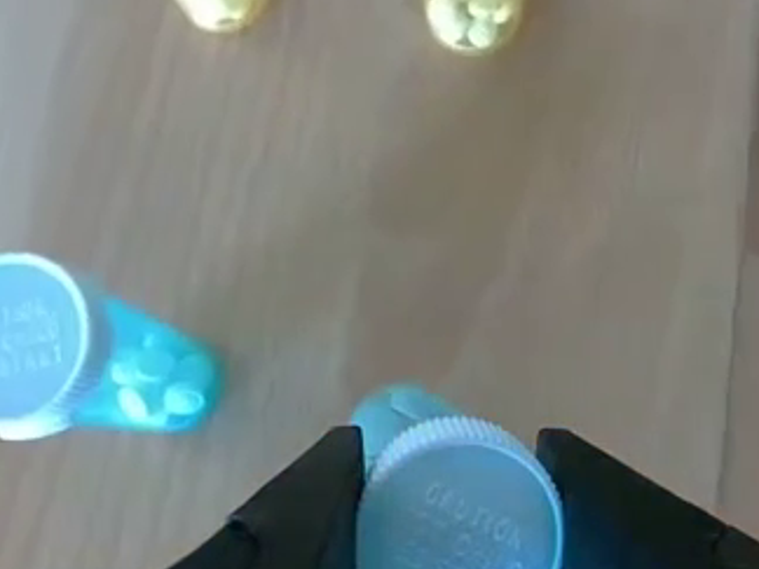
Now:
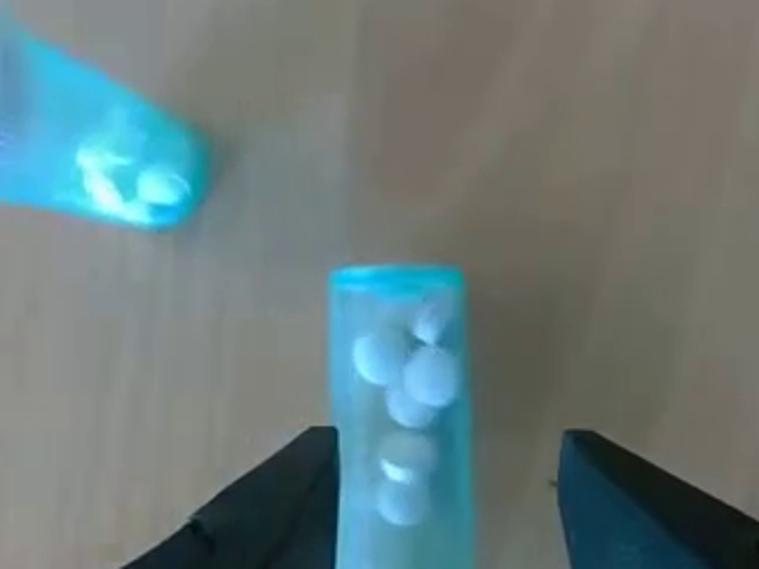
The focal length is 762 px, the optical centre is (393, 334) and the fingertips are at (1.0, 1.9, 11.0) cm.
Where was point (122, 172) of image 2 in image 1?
[152, 389]
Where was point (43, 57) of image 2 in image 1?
[116, 313]
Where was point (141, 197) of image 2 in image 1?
[165, 409]
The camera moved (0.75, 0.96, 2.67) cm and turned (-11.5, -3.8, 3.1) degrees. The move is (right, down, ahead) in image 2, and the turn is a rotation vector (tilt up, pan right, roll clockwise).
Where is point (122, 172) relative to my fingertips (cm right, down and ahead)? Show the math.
Match in image 1: (152, 389)
Lens distortion: small
Corrected for the turn = (152, 389) rotated by (11.5, 3.8, -3.1) degrees = (205, 247)
Disparity in x = 205 - 122 = 83 px
Pixels from centre = 205 - 393 = -188 px
Depth = (focal length * move right - pixels from centre * move ahead) / disparity = (762 * 0.75 - (-188) * 2.67) / 83 = (571.5 - (-501.96)) / 83 = 1073.46 / 83 = 12.9 cm
Right of the camera = (x - centre x) * depth / focal length = (122 - 393) * 12.9 / 762 = -4.6 cm
Down from the camera = (y - centre y) * depth / focal length = (172 - 334) * 12.9 / 762 = -2.7 cm
From the fingertips = (right, down, depth) - fingertips = (-4.6, -2.7, 12.9) - (1.0, 1.9, 11.0) = (-5.6, -4.6, 1.9) cm
Between the fingers? no
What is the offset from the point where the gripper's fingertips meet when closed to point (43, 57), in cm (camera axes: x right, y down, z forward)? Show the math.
Match in image 1: (116, 313)
Lens distortion: small
Corrected for the turn = (116, 313) rotated by (11.5, 3.8, -3.1) degrees = (161, 173)
Disparity in x = 161 - 43 = 118 px
Pixels from centre = 161 - 393 = -232 px
Depth = (focal length * move right - pixels from centre * move ahead) / disparity = (762 * 0.75 - (-232) * 2.67) / 118 = (571.5 - (-619.44)) / 118 = 1190.94 / 118 = 10.1 cm
Right of the camera = (x - centre x) * depth / focal length = (43 - 393) * 10.1 / 762 = -4.6 cm
Down from the camera = (y - centre y) * depth / focal length = (57 - 334) * 10.1 / 762 = -3.7 cm
From the fingertips = (right, down, depth) - fingertips = (-4.6, -3.7, 10.1) - (1.0, 1.9, 11.0) = (-5.6, -5.6, -0.9) cm
Between the fingers? no
